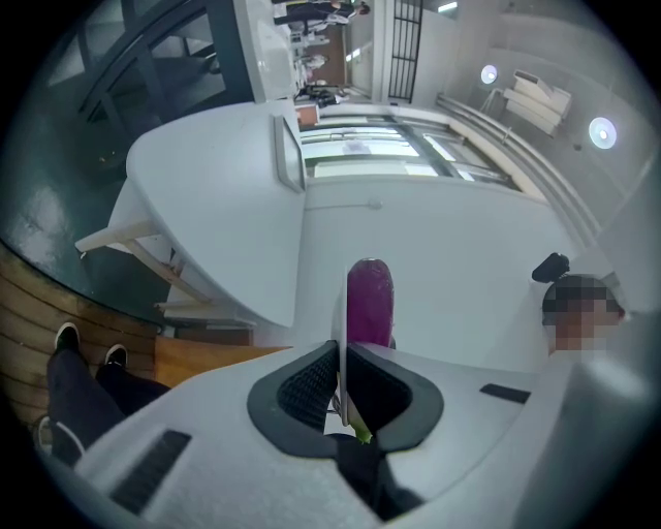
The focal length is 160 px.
> Tell me which of the eggplant @ [371, 301] and the spot at [326, 182] is more distant from the lens. Answer in a sentence.
That's the spot at [326, 182].
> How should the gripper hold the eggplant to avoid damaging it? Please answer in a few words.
Gently, without squeezing hard.
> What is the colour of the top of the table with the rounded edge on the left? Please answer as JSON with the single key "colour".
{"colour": "white"}
> How far off is the spot at [326, 182] from the spot at [443, 149]? Give it in cm. Tell me briefly.
About 308.4 cm, straight-line.
> Measure the spot at [332, 119] to the eggplant @ [371, 301], straight line. Give it in cm. Answer in a sentence.
It's about 417.8 cm.
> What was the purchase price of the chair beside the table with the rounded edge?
The price of the chair cannot be determined from the photo.
> Using depth, how far is the spot at [209, 294] from the spot at [346, 236]? Give it in cm. Tell me briefly.
About 78.3 cm.
